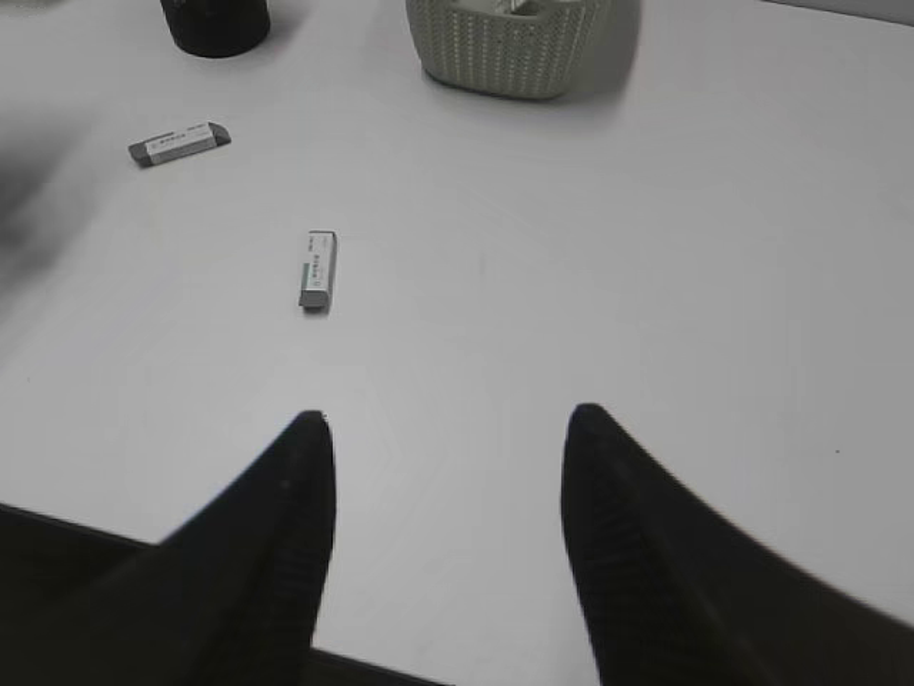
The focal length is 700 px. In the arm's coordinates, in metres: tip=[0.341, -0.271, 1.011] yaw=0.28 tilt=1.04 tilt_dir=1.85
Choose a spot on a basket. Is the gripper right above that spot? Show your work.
Basket: pixel (503, 43)
Where the gripper would land: (449, 673)
Gap right in the picture ≈ 0.041 m
Gap up in the picture ≈ 0.374 m
Picture right, in the arm's axes = (cos(yaw), sin(yaw)) = (cos(0.28), sin(0.28)) = (0.961, 0.276)
Picture up, in the arm's axes = (-sin(yaw), cos(yaw)) = (-0.276, 0.961)
Move = gap right × picture right + gap up × picture up = 0.041 × (0.961, 0.276) + 0.374 × (-0.276, 0.961) = (-0.064, 0.371) m
Target = tip + move = (0.341, -0.271) + (-0.064, 0.371) = (0.277, 0.100) m
Length of the move = √((-0.064)² + 0.371²) = 0.376 m
Lined up (within 0.02 m)? 0.376 ≥ 0.02, so no
